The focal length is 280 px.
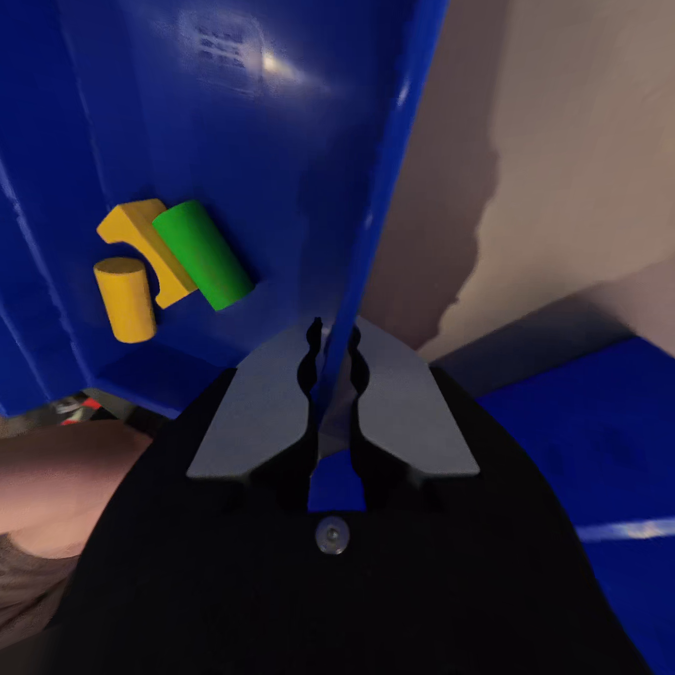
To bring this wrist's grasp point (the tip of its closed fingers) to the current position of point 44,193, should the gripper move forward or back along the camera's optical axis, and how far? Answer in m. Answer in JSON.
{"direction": "forward", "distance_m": 0.021}

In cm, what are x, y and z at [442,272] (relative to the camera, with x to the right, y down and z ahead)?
(6.1, -3.8, 16.6)

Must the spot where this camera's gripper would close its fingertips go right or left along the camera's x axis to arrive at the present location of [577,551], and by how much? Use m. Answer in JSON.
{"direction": "right", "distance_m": 0.045}

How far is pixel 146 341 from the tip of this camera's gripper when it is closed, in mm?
207

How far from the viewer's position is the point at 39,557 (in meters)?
0.313

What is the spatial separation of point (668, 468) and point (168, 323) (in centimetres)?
30.5

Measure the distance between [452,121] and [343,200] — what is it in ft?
0.201

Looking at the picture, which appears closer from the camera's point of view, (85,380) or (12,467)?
(85,380)

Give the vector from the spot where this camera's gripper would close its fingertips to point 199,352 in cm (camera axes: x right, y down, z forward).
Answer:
(-12.2, 2.0, 10.8)

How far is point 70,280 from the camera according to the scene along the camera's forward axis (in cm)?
19.4

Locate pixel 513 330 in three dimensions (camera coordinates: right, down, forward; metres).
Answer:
(0.107, -0.004, 0.173)

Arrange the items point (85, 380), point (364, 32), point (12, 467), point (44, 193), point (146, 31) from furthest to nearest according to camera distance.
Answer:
point (12, 467)
point (85, 380)
point (44, 193)
point (146, 31)
point (364, 32)

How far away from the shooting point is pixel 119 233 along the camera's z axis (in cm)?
17.2

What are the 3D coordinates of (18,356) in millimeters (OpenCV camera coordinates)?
(-209, 12, 185)

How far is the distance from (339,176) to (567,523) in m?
0.163

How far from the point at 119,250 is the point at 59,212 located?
0.126ft

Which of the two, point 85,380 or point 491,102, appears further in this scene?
point 85,380

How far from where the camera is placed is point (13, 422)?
1.888 ft

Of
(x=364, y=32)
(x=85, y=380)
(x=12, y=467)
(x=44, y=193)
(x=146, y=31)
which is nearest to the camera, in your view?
(x=364, y=32)

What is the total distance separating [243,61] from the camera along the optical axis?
138mm

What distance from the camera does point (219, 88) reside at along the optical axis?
0.146 meters

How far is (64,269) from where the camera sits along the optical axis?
18.8 cm

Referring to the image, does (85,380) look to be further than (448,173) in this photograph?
Yes

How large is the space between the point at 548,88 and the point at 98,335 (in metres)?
0.313

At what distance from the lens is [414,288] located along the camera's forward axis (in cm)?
17.6

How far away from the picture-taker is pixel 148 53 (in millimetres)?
146

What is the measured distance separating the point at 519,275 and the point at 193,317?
0.764ft
